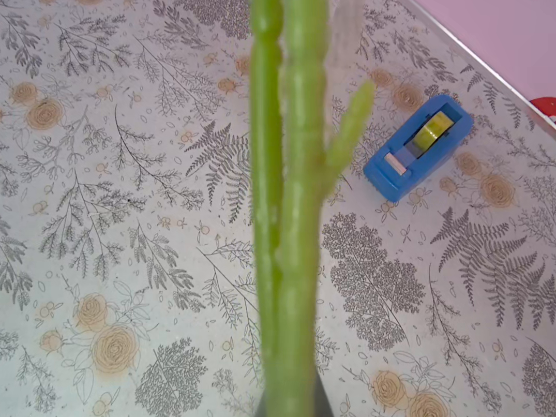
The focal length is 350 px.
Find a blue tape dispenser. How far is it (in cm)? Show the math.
Position in the image: (432, 133)
Edges: (378, 189), (459, 106)
Size in the image = sqrt((459 - 378)**2 + (189 - 106)**2) = 116 px
Physical size ~ 12.7 cm
Distance = focal length * physical size / size in the image = 350 * 12.7 / 116 = 38.3 cm
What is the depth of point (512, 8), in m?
0.435
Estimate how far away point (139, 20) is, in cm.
46.4
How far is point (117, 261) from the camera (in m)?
0.347
